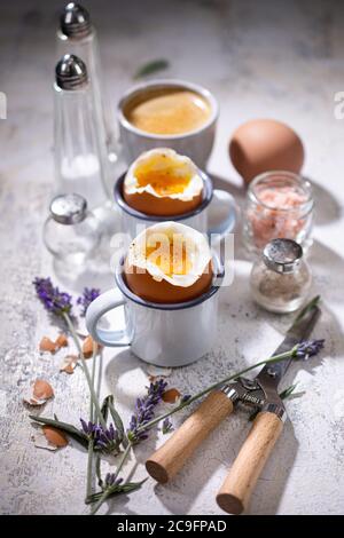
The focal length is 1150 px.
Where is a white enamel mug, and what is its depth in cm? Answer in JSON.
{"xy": [158, 323], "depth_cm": 63.6}
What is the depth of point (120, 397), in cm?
64.9
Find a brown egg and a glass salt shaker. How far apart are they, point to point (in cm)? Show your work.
Brown egg: at (170, 273), depth: about 62.0 cm
Glass salt shaker: at (78, 135), depth: about 77.5 cm
Difference across the image: about 11.1 cm
Depth difference = 77.5 - 62.0 = 15.5 cm
Straight-line distance = sqrt(difference across the image^2 + depth difference^2) = sqrt(11.1^2 + 15.5^2) = 19.1 cm
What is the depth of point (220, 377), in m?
0.658
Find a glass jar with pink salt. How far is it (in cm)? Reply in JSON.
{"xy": [278, 210], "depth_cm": 71.6}
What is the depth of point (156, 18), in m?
0.979
